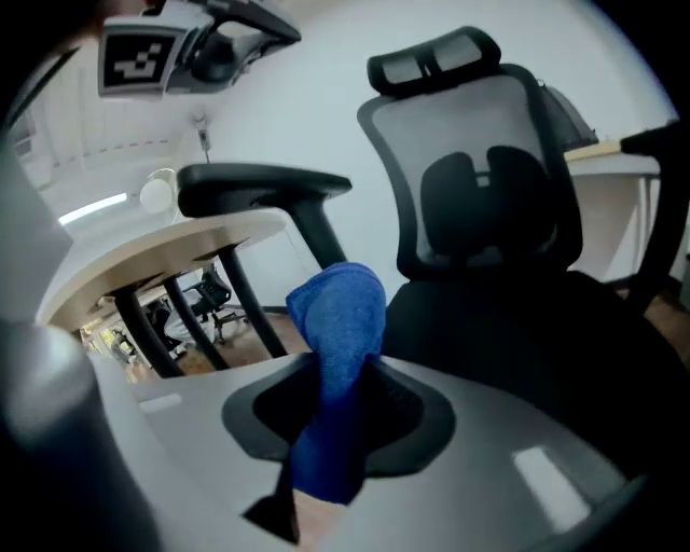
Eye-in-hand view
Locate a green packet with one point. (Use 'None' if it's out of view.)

None

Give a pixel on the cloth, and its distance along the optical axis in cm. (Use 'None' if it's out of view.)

<343, 323>, 9.6 cm

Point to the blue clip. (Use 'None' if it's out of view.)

None

